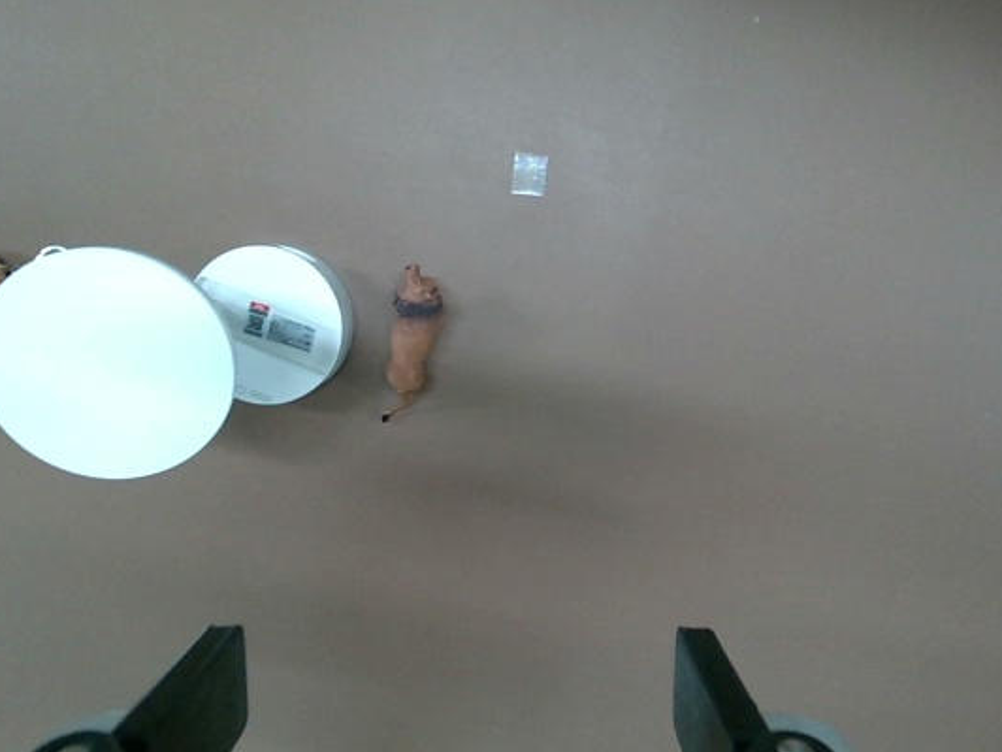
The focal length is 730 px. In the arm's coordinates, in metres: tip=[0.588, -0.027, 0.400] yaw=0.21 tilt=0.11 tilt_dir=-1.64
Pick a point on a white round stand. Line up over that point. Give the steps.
White round stand: at (283, 302)
Going straight down, the gripper lands at: (511, 344)
Error right in the picture ~ -0.165 m
Error up in the picture ~ 0.039 m
Picture right, in the arm's axes = (cos(yaw), sin(yaw)) = (cos(0.21), sin(0.21)) = (0.978, 0.208)
Picture up, in the arm's axes = (-sin(yaw), cos(yaw)) = (-0.208, 0.978)
Move = error right * picture right + error up * picture up = -0.165 * (0.978, 0.208) + 0.039 * (-0.208, 0.978) = (-0.169, 0.004) m
Target = tip + move = (0.588, -0.027) + (-0.169, 0.004) = (0.419, -0.023) m
Distance to move = sqrt((-0.169)**2 + 0.004**2) = 0.169 m
Already lined up (within 0.02 m)? 0.169 >= 0.02, so no
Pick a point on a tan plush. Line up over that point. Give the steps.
Tan plush: at (417, 298)
Going straight down, the gripper lands at: (511, 344)
Error right in the picture ~ -0.060 m
Error up in the picture ~ 0.044 m
Picture right, in the arm's axes = (cos(yaw), sin(yaw)) = (cos(0.21), sin(0.21)) = (0.978, 0.208)
Picture up, in the arm's axes = (-sin(yaw), cos(yaw)) = (-0.208, 0.978)
Move = error right * picture right + error up * picture up = -0.060 * (0.978, 0.208) + 0.044 * (-0.208, 0.978) = (-0.068, 0.031) m
Target = tip + move = (0.588, -0.027) + (-0.068, 0.031) = (0.520, 0.004) m
Distance to move = sqrt((-0.068)**2 + 0.031**2) = 0.075 m
Already lined up (within 0.02 m)? 0.075 >= 0.02, so no
